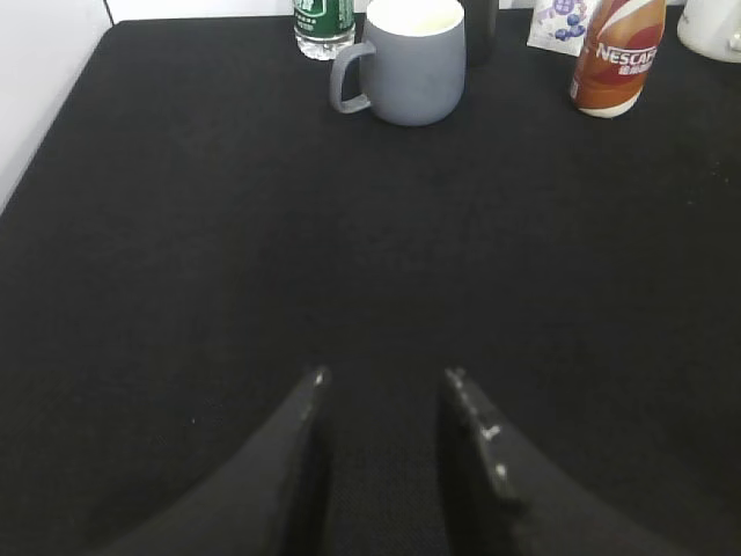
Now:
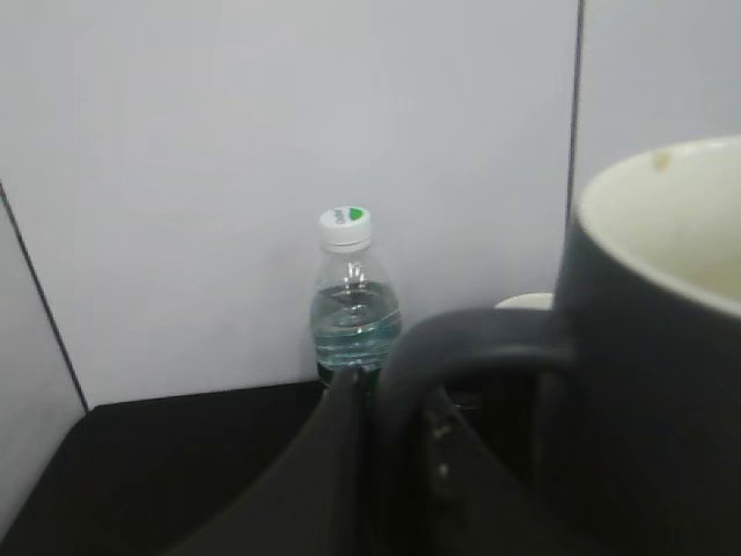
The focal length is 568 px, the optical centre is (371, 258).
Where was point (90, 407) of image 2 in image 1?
[116, 21]
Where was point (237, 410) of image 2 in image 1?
[230, 30]
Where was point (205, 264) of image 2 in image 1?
out of view
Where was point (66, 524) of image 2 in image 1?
[117, 78]
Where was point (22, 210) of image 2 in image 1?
out of view
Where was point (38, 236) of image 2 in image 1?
out of view
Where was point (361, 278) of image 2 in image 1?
out of view
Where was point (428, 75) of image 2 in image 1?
out of view
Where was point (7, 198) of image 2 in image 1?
out of view
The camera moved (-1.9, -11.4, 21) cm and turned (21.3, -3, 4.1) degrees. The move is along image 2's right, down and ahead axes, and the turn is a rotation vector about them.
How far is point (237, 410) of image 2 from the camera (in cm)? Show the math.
In image 1: (230, 30)
Lens distortion: small
With the camera's turn undone = (230, 30) rotated by (-21.3, 3, -4.1) degrees = (263, 262)
Disparity in y = 262 - 410 = -148 px
Pixels from centre = 262 - 258 = 4 px
Depth = (focal length · move down - pixels from centre · move ahead) / disparity = (568 · (-11.4) - 4 · 21) / (-148) = (-6475.2 - 84) / (-148) = -6559.2 / (-148) = 44.3 cm
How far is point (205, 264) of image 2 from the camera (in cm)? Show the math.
In image 1: out of view, so can't triangulate
Depth by eye ≈ 42.2 cm
